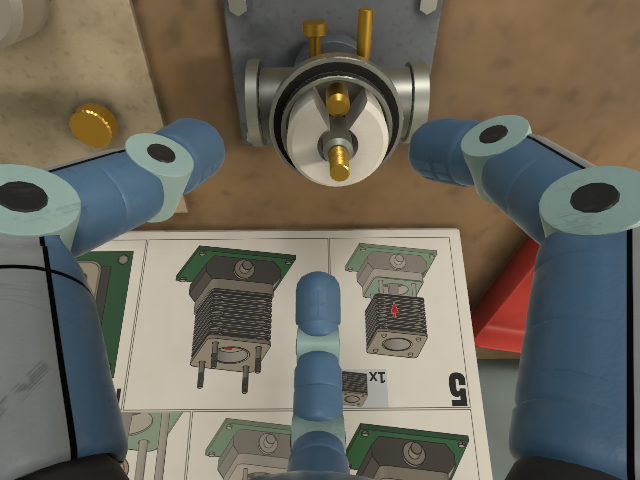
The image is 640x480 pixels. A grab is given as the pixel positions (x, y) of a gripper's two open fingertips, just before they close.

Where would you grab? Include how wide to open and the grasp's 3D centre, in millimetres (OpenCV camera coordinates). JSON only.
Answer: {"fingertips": [[65, 92], [129, 149]], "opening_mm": 49, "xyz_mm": [-148, -79, 265]}

